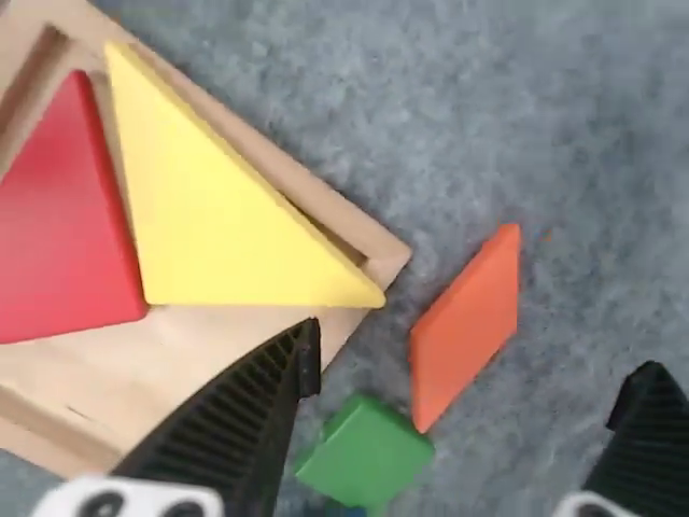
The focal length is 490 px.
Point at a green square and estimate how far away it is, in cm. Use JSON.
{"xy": [365, 452], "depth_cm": 16.7}
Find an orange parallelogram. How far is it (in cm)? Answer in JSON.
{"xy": [464, 322], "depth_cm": 15.7}
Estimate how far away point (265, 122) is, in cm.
14.4
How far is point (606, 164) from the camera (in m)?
0.16
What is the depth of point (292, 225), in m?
0.14
